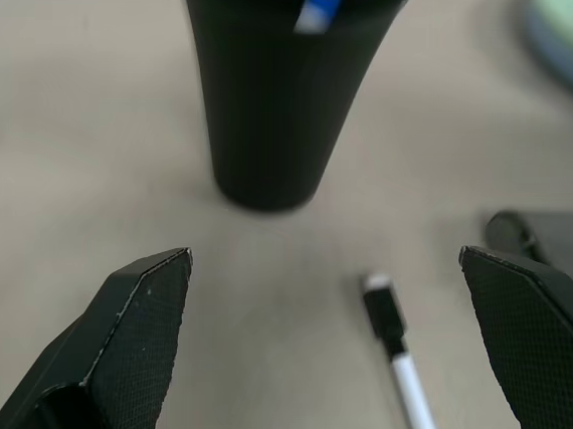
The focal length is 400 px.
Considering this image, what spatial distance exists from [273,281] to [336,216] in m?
0.053

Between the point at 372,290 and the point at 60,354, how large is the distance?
15.1 centimetres

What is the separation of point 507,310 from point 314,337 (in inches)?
4.33

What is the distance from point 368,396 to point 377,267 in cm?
6.3

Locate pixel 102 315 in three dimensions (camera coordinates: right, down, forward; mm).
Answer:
(-30, 17, 65)

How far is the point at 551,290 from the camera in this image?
69 mm

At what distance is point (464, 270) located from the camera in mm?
102

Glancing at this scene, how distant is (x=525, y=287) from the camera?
74mm

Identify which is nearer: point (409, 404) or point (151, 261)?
point (151, 261)

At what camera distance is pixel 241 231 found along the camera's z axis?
0.671ft

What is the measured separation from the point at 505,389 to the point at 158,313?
0.073 metres

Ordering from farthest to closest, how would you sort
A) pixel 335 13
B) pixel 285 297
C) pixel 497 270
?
pixel 285 297 > pixel 335 13 > pixel 497 270

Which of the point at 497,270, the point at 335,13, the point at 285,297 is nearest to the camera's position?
the point at 497,270

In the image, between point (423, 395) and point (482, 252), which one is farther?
point (423, 395)

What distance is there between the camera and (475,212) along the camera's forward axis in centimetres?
22.9

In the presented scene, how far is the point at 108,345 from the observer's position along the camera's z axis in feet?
0.197

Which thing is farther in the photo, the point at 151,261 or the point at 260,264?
the point at 260,264

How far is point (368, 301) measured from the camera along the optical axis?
187mm

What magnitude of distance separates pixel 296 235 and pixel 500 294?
0.429 ft

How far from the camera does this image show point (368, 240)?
8.32 inches

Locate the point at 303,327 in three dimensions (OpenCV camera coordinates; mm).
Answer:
(8, 52, 180)

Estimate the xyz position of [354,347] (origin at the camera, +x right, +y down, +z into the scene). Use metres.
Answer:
(0.031, 0.061, 0.179)

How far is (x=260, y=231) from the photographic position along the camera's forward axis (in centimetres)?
20.6
